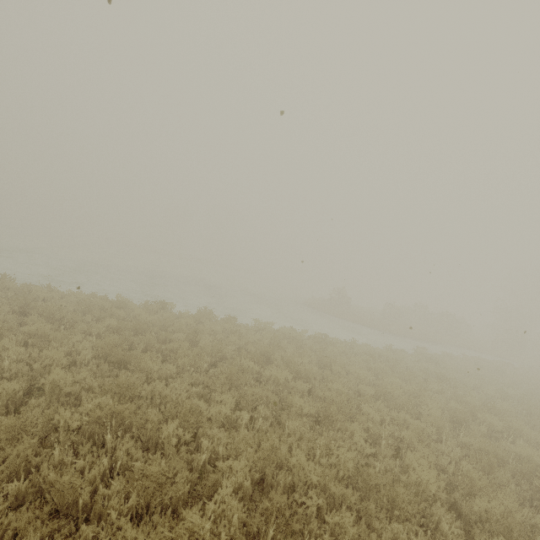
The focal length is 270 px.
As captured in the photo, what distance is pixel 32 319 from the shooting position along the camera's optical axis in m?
7.90

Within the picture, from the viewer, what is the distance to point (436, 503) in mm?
4438

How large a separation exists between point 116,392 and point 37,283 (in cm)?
1224

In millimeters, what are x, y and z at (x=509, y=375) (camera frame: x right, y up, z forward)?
(14099, -6192, 15914)

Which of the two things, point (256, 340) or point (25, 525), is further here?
point (256, 340)

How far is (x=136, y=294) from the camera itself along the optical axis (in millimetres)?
16500

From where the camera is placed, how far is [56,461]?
3.84m

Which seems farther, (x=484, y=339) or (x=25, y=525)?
(x=484, y=339)

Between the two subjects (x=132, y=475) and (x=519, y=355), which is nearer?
(x=132, y=475)

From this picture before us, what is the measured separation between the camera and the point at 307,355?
11.3m

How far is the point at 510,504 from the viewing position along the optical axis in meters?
4.54

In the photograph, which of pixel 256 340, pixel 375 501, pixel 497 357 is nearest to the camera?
pixel 375 501

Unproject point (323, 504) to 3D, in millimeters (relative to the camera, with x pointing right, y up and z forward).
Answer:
(790, -3454, 3982)

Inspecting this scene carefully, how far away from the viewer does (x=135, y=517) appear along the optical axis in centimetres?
352

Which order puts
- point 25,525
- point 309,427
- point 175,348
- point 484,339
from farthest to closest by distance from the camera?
point 484,339, point 175,348, point 309,427, point 25,525

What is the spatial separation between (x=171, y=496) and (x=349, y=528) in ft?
7.80

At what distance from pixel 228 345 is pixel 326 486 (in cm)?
619

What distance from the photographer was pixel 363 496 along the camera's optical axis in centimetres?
459

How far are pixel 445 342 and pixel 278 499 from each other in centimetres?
3033

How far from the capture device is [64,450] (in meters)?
4.16
